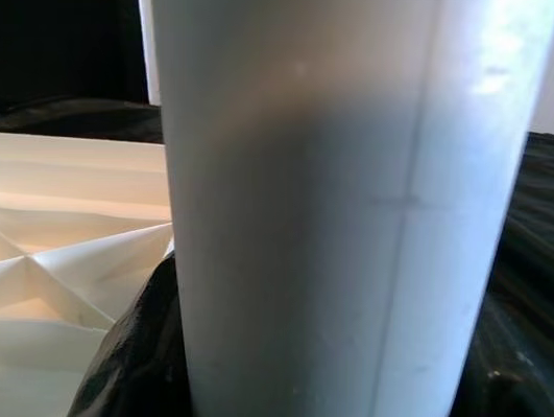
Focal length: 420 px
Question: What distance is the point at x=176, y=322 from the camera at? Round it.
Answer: The point at x=176, y=322 has a depth from the camera of 6 centimetres.

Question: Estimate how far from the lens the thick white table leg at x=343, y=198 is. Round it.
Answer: Along the camera's viewing axis, the thick white table leg at x=343, y=198 is 5 centimetres out.

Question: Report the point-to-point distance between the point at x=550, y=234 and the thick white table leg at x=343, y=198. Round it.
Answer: A string stretched from the point at x=550, y=234 to the thick white table leg at x=343, y=198 would measure 42 centimetres.

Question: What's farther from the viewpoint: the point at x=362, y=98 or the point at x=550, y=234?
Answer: Of the point at x=362, y=98 and the point at x=550, y=234, the one with the larger depth is the point at x=550, y=234.

